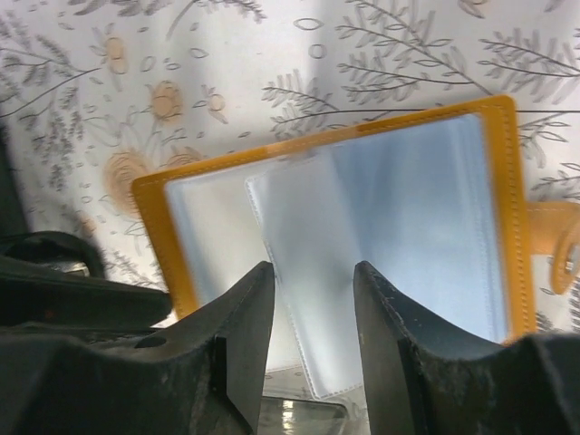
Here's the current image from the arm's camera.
distance from the surface at x=274, y=358 to the surface at x=225, y=141 (m) = 0.105
true distance the surface at x=246, y=144 to the surface at x=451, y=204 (m) = 0.097
nearer item, the surface at x=92, y=134 vs the surface at x=225, y=141 = surface at x=225, y=141
the surface at x=486, y=34 distance to camera (m) = 0.135
